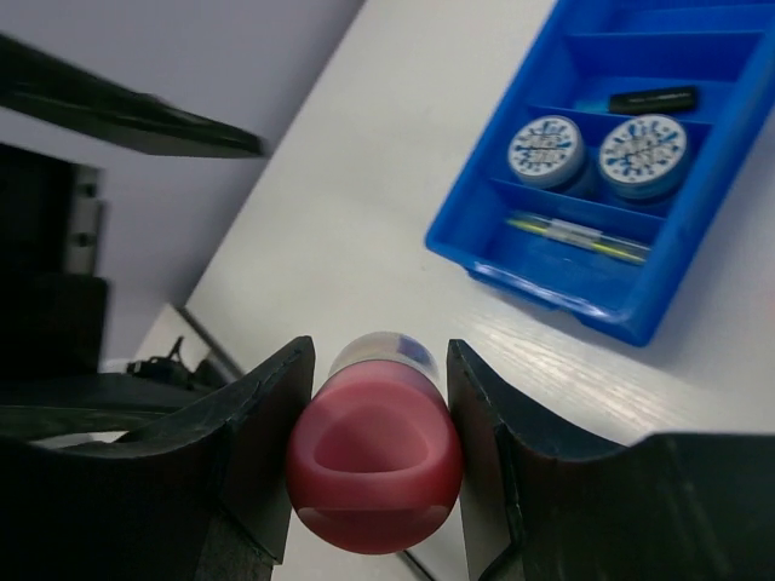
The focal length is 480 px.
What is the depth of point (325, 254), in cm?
65.3
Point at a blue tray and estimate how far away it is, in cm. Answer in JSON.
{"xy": [598, 49], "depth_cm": 45.7}
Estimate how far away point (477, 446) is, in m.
0.089
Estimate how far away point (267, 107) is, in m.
0.840
